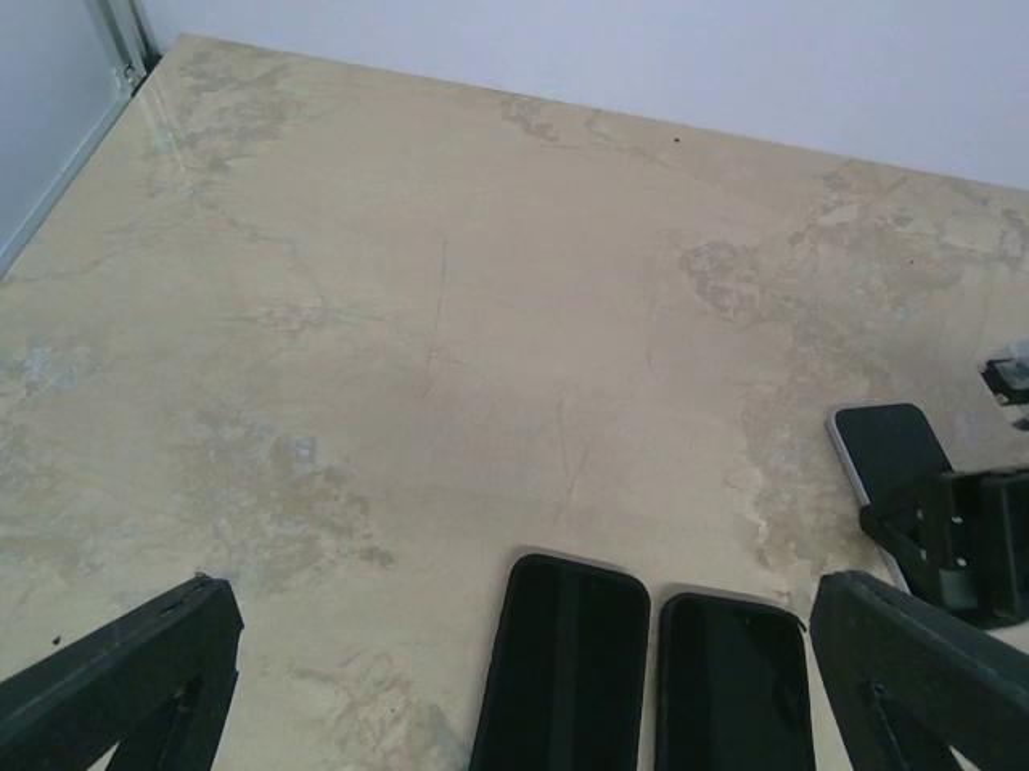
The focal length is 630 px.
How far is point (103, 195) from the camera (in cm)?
43.9
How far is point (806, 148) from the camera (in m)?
0.58
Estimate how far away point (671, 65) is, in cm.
53.2
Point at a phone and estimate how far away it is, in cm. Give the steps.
Location: (563, 699)
Opposite edges: (491, 661), (643, 675)
Span in pixels = sqrt((643 - 491)^2 + (675 - 661)^2) = 153 px
Real span ≈ 7.6 cm
Distance from the camera = focal length * real span / span in pixels = 630 * 7.6 / 153 = 31.3 cm
